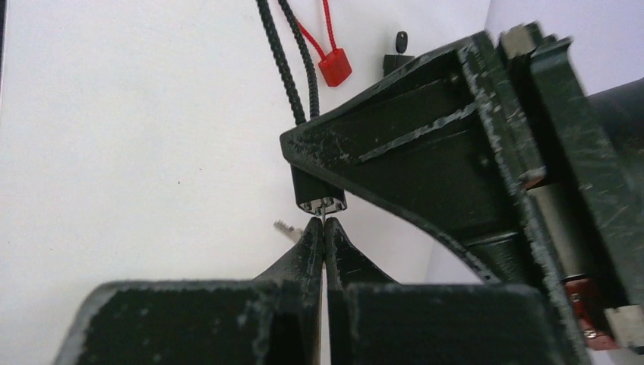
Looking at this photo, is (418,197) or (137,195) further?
(137,195)

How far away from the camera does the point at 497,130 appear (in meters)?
0.095

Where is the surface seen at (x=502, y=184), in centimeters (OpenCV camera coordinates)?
(5.5, 0.0, 10.1)

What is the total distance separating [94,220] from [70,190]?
0.093 ft

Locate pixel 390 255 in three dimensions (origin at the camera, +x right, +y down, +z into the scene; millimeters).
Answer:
(121, 132, 601)

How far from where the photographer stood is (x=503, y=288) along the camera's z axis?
1.34 inches

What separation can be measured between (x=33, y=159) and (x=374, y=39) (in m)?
0.386

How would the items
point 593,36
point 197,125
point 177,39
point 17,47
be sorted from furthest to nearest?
point 593,36 → point 197,125 → point 177,39 → point 17,47

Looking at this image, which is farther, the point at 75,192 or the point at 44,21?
the point at 75,192

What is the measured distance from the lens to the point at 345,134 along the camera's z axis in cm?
13.2

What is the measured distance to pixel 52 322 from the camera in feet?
0.799

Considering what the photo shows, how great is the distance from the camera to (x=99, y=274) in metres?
0.259

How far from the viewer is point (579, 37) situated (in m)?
0.583

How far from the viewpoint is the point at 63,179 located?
230 mm

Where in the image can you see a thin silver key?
(323,219)

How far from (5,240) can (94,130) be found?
3.57 inches

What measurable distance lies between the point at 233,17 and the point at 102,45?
4.38 inches

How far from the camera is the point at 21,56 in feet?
0.664
